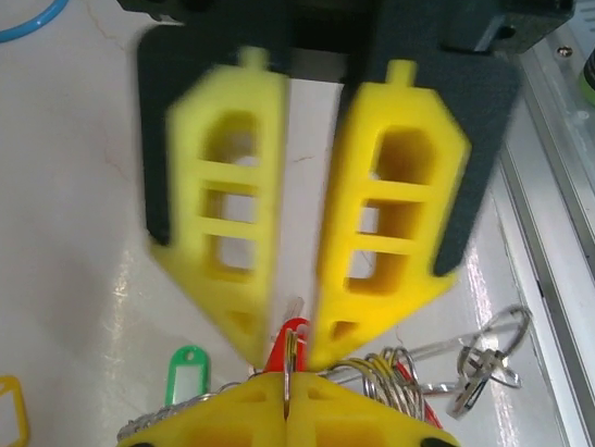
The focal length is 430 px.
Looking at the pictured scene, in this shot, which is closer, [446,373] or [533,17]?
[533,17]

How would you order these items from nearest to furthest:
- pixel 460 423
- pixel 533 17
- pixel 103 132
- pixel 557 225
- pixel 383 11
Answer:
1. pixel 383 11
2. pixel 533 17
3. pixel 460 423
4. pixel 557 225
5. pixel 103 132

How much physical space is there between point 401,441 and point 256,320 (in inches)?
1.45

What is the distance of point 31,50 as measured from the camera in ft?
1.26

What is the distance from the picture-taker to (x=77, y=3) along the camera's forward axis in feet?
1.34

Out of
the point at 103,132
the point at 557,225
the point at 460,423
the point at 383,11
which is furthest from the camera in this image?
the point at 103,132

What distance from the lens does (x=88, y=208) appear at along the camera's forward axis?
0.30 meters

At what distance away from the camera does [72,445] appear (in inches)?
8.85

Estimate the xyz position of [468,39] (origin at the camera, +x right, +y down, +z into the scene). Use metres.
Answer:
(0.028, -0.030, 0.072)

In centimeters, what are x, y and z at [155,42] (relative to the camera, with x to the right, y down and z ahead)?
(-2.4, -3.0, 7.2)

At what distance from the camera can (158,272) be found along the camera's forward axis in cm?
26.9

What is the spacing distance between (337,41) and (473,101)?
4.1 centimetres

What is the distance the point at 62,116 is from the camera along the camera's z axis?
0.34 meters

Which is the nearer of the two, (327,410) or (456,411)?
(327,410)

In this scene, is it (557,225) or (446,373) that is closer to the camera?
(446,373)

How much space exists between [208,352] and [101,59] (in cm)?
27.8

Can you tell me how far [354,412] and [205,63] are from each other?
0.07 metres

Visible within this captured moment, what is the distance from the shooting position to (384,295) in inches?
3.43

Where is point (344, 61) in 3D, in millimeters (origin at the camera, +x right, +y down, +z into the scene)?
(12, -41, 109)

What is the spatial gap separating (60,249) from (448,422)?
0.26 meters

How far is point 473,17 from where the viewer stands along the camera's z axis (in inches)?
2.79

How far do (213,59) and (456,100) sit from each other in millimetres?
42

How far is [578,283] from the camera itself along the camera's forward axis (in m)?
0.24
